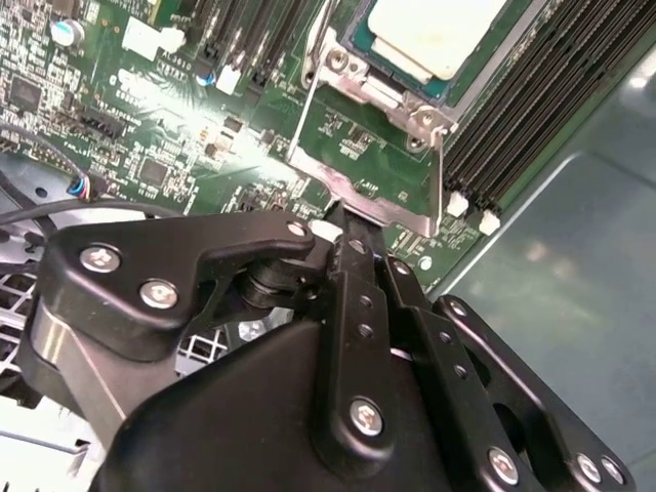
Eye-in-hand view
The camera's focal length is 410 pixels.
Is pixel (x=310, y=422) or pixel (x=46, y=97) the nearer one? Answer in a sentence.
Pixel (x=310, y=422) is the nearer one.

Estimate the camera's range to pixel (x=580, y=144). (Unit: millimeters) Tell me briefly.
Looks like 187 millimetres.

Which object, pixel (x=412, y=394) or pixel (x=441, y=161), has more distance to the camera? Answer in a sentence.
That would be pixel (x=441, y=161).

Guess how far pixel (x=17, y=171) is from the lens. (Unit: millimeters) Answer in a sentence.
It's roughly 199 millimetres from the lens.

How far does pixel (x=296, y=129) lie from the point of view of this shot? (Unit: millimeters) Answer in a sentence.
The camera is 184 millimetres from pixel (x=296, y=129).

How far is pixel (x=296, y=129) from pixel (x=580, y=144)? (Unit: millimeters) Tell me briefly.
Around 132 millimetres, point to point.

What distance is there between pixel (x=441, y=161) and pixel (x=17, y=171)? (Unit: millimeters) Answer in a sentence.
It comes to 207 millimetres.

